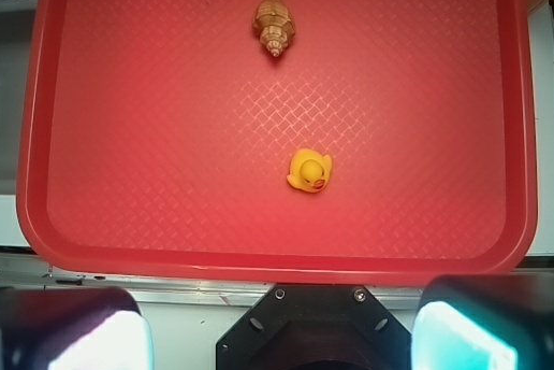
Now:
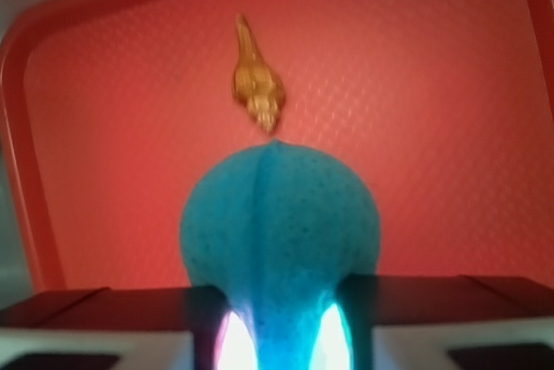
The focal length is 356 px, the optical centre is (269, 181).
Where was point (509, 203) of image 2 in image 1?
[458, 170]
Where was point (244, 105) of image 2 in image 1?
[258, 36]
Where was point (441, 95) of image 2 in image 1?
[418, 70]
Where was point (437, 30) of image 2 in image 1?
[424, 22]
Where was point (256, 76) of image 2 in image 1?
[276, 10]
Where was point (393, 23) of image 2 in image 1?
[391, 7]
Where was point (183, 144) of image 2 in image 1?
[196, 58]
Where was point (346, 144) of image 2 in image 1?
[334, 90]
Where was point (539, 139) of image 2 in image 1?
[490, 124]
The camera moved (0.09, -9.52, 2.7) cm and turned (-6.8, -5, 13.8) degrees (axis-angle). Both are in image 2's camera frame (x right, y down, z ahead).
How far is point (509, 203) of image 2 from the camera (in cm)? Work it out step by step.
Match in image 1: (458, 170)
Lens distortion: too large to triangulate
Depth ≈ 23.6 cm
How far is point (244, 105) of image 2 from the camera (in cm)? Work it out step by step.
Match in image 1: (258, 36)
Lens distortion: small
Without the rotation = (258, 36) rotated by (6.8, 5, -13.8) degrees = (248, -12)
Disparity in y = -12 - 105 = -117 px
Pixels from centre = -12 - 181 = -193 px
Depth = (focal length · move down - pixels from centre · move ahead) / disparity = (356 · (-9.52) - (-193) · 2.7) / (-117) = (-3389.12 - (-521.1)) / (-117) = -2868.02 / (-117) = 24.5 cm
